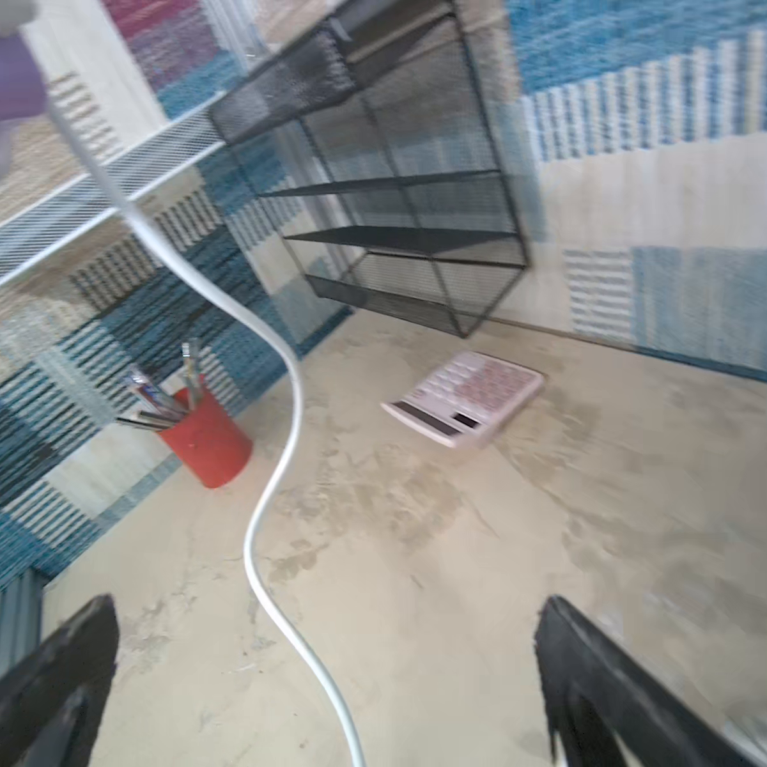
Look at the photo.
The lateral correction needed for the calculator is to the right.
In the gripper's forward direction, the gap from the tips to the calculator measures 0.370 metres.
